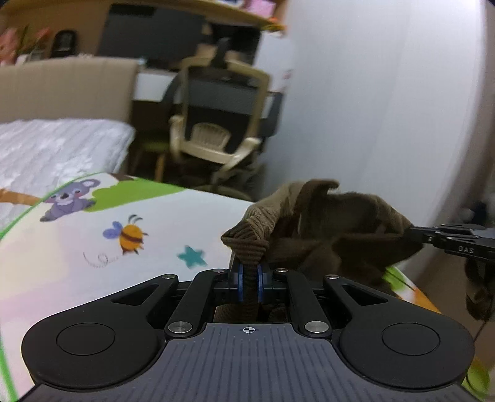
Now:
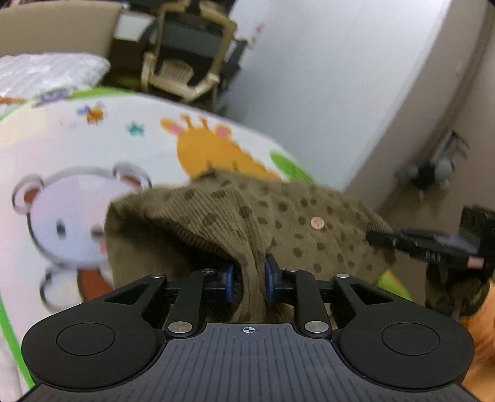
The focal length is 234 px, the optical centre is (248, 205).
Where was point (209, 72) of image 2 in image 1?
[247, 134]
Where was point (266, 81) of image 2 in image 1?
[306, 135]
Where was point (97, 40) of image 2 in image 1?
[116, 104]
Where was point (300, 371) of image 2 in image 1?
on the gripper
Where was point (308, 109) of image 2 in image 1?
[360, 166]
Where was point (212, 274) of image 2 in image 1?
on the gripper
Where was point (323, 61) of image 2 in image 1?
[368, 109]
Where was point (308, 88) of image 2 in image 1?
[355, 142]
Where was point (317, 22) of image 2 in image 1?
[352, 63]
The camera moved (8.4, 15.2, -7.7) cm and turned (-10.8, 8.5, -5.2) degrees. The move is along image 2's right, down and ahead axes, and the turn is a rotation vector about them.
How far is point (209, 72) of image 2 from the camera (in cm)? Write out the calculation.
Match in image 1: (247, 134)
Lens distortion: too large to triangulate
Depth ≈ 110.0 cm
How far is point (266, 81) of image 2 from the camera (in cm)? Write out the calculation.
Match in image 1: (306, 135)
Lens distortion: too large to triangulate
Depth ≈ 130.8 cm
